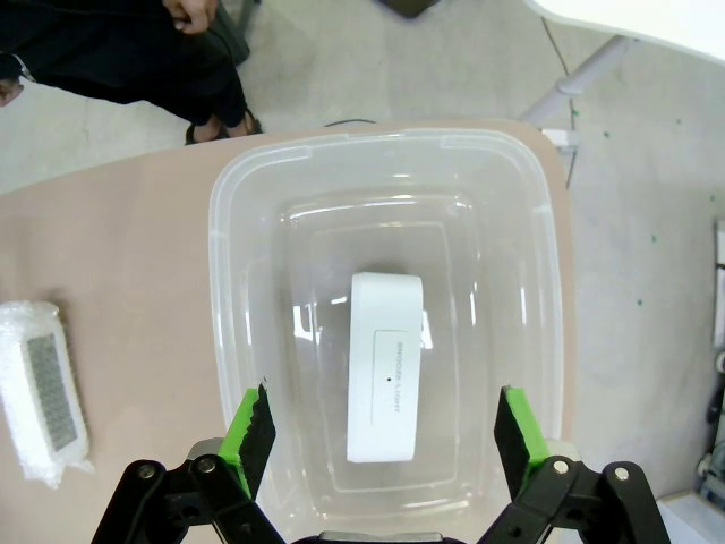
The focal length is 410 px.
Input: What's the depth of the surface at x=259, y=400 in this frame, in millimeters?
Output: Roughly 129 mm.
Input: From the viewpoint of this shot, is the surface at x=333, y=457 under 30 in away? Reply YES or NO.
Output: YES
